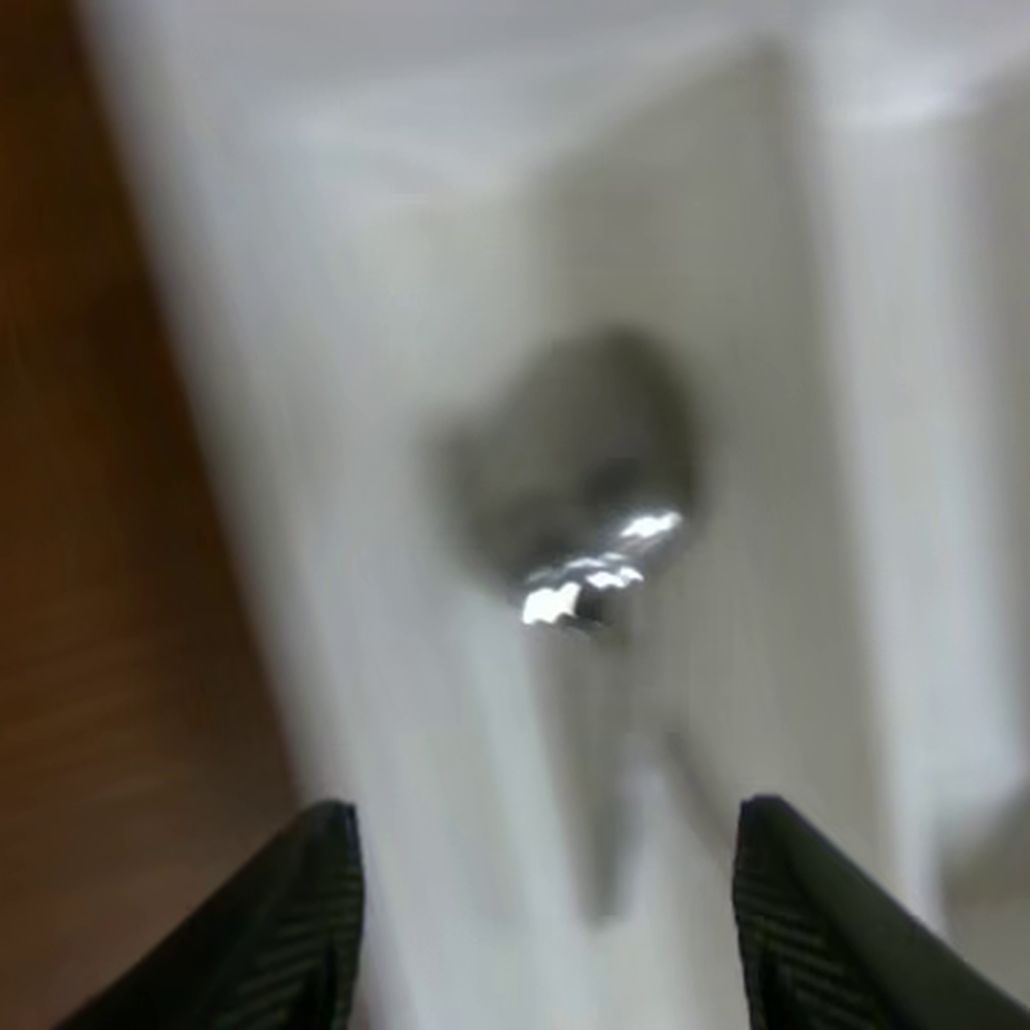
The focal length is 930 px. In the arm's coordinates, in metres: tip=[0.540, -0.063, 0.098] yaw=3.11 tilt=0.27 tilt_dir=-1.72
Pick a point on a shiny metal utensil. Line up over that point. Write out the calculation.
Shiny metal utensil: at (573, 459)
Spot straight below the gripper: (537, 607)
Offset right in the picture ~ 0.007 m
Offset up in the picture ~ 0.028 m
Picture right, in the arm's axes = (cos(yaw), sin(yaw)) = (cos(3.11), sin(3.11)) = (-1.000, 0.032)
Picture up, in the arm's axes = (-sin(yaw), cos(yaw)) = (-0.032, -1.000)
Move = offset right * picture right + offset up * picture up = 0.007 * (-1.000, 0.032) + 0.028 * (-0.032, -1.000) = (-0.008, -0.028) m
New position = tip + move = (0.540, -0.063) + (-0.008, -0.028) = (0.532, -0.091) m
Length of the move = sqrt((-0.008)**2 + (-0.028)**2) = 0.029 m
Lined up to begin with (within 0.02 m)? 0.029 >= 0.02, so no
